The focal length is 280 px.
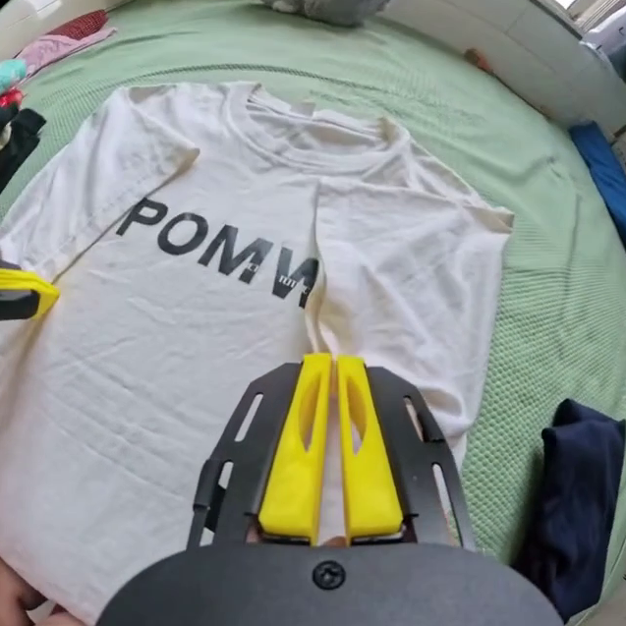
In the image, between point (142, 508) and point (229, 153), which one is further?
point (229, 153)

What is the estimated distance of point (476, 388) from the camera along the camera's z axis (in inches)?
7.11

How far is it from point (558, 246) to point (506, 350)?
0.248 meters

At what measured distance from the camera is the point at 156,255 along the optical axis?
194 millimetres

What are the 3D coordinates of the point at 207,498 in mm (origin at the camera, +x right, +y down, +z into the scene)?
(-30, 47, 59)

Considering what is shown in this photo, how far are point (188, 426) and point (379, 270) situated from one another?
173 millimetres

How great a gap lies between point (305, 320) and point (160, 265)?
0.383ft

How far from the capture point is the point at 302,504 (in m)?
0.056

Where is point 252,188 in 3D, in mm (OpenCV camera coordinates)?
(-53, -108, 227)

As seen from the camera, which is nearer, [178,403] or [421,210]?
[178,403]

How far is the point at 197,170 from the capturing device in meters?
0.227

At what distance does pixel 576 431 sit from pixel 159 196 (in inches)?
16.67

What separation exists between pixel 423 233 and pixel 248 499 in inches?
9.21

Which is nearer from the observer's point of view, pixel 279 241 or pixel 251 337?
pixel 251 337

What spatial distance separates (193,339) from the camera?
17.6 cm

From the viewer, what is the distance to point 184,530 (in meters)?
0.130

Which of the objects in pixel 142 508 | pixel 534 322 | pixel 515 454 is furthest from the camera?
pixel 534 322

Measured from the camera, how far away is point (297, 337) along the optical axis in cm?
18.4

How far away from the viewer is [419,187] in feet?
0.854

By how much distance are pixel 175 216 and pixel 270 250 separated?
87 mm

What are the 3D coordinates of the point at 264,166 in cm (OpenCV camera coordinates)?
(-4.5, -13.5, 23.8)

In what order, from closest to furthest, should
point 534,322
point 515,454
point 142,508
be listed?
point 142,508, point 515,454, point 534,322

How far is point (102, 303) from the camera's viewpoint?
177 mm
